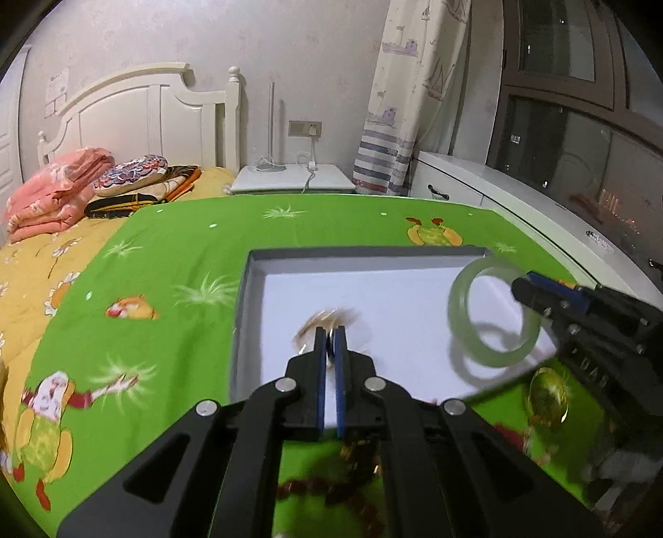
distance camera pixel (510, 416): 14.2 cm.
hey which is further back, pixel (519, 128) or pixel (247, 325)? Pixel (519, 128).
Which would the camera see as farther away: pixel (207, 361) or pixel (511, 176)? Pixel (511, 176).
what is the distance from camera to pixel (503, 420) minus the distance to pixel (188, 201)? -27.5 cm.
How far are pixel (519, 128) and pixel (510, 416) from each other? 119.2 cm.
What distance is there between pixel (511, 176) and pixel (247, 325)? 122.5 cm.
